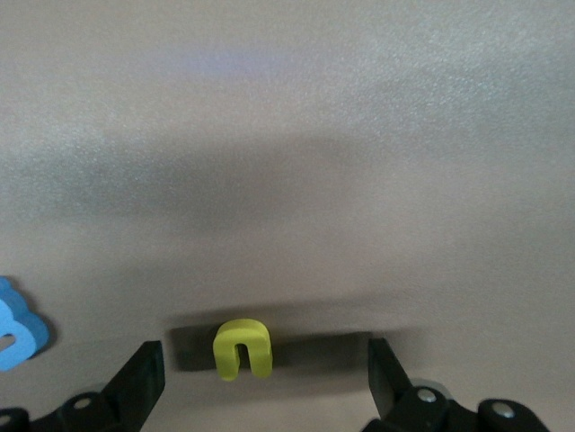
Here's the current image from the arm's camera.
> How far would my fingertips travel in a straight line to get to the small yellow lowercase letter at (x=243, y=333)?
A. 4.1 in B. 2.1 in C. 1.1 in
C
